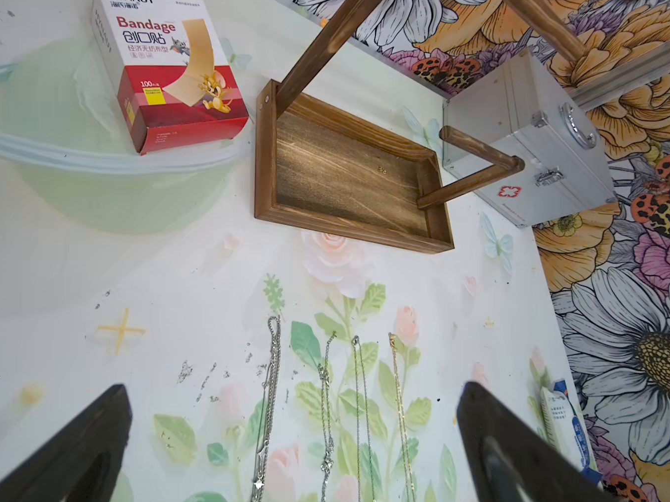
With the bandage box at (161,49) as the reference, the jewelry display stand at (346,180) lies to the right in the picture.
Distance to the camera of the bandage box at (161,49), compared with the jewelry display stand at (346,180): closer.
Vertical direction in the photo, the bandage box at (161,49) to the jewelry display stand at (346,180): down.
